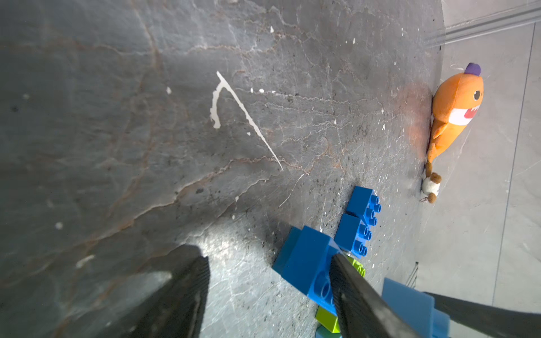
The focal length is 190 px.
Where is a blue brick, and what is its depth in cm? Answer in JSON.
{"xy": [308, 250], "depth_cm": 11.7}
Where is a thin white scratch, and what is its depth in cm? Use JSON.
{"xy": [222, 85], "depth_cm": 9.3}
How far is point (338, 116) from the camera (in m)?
0.17
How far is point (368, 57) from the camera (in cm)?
20.6
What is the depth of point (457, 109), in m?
0.47
